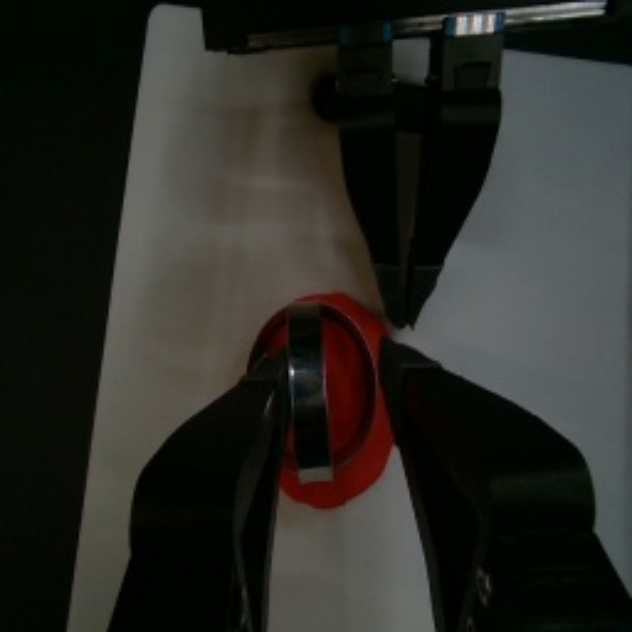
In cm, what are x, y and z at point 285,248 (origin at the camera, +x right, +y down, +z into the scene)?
(-1.6, -2.7, 20.5)

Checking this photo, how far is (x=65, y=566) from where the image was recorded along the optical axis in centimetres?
19.2

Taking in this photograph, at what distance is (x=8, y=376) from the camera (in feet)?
0.651

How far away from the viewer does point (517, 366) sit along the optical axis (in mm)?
200

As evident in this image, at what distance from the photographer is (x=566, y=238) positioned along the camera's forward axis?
0.675 ft

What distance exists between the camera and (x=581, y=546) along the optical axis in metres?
0.069

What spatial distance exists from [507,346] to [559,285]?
38mm

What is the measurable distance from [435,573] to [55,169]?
0.757 feet

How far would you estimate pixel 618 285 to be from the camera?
0.669 ft

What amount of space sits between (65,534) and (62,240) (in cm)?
11.4

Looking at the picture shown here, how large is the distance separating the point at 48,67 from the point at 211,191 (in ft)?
0.347

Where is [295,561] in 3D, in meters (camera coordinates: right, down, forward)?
(-0.010, 0.092, 0.192)

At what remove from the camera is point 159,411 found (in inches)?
7.80

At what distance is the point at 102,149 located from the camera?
8.21 inches

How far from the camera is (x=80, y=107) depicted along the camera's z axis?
0.210 m

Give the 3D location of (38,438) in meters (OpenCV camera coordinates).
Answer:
(-0.142, 0.047, 0.196)

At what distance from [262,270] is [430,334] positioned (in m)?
0.091

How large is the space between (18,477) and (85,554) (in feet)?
0.148
